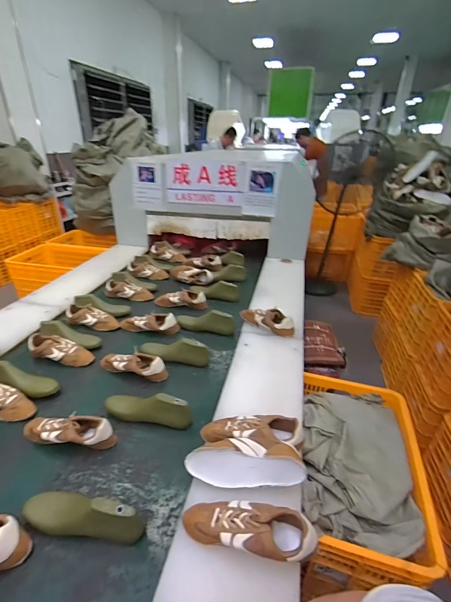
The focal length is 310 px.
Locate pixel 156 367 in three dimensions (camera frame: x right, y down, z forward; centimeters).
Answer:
(-23.0, 22.4, 101.0)

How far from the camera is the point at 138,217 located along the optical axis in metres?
2.180

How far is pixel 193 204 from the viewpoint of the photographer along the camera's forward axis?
6.808ft

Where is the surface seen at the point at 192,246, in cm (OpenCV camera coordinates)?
(-25.7, -40.5, 242.2)

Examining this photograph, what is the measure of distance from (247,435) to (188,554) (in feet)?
0.899

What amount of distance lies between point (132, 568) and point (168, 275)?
4.785ft

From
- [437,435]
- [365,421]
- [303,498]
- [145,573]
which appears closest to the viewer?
[145,573]

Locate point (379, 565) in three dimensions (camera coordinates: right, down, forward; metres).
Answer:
(0.345, 0.595, 0.662)

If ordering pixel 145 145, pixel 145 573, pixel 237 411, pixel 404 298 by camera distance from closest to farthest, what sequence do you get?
pixel 145 573 < pixel 237 411 < pixel 404 298 < pixel 145 145

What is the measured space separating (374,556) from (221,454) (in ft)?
1.327

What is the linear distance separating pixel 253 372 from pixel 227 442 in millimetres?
364

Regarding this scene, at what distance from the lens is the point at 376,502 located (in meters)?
0.785

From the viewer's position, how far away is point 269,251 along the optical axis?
6.964ft

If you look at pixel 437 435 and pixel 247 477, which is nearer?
pixel 247 477

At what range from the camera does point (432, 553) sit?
67.5 cm

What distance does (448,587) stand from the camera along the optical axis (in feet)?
3.855

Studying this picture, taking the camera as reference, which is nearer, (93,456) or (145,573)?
(145,573)

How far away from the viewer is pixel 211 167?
6.415ft

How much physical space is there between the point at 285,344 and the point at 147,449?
623 millimetres

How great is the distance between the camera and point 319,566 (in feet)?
2.470

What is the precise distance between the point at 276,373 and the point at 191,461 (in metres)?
0.459

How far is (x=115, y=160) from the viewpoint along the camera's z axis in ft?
7.783

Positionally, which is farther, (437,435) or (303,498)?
(437,435)
